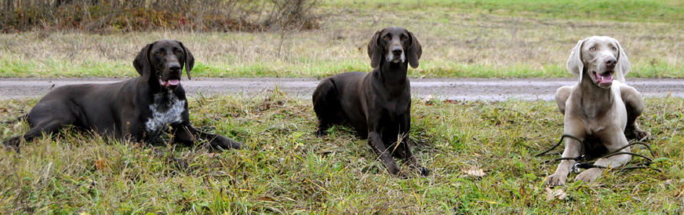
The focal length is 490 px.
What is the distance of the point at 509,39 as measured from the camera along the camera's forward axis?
19.6 meters

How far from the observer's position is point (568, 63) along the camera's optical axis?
4.46 metres

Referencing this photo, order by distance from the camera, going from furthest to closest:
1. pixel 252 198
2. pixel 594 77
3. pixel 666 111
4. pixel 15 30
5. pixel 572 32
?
pixel 572 32 > pixel 15 30 > pixel 666 111 > pixel 594 77 > pixel 252 198

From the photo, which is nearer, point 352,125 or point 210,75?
point 352,125

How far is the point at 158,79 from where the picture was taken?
14.9 ft

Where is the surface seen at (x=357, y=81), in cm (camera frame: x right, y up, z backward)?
(17, 29, -534)

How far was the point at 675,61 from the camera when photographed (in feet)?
40.2

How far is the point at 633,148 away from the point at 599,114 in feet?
2.71

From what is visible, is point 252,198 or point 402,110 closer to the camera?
point 252,198

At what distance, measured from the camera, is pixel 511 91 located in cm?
819

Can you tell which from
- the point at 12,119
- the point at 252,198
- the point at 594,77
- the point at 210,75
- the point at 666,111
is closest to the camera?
the point at 252,198

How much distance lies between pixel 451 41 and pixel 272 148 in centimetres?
1460

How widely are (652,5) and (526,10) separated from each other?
34.1 ft

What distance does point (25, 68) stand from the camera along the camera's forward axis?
30.1 feet

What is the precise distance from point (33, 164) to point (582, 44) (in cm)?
452

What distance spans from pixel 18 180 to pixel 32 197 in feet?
0.50

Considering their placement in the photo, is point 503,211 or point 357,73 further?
point 357,73

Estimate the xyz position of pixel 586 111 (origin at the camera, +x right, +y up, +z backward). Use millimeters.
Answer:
(2196, -32, -4395)

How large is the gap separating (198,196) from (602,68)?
3350mm

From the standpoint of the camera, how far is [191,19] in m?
16.4

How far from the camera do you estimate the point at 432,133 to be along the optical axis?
17.1 feet

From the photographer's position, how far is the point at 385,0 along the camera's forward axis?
36.5m

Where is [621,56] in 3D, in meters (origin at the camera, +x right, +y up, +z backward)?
(2.45, 0.44, -4.28)
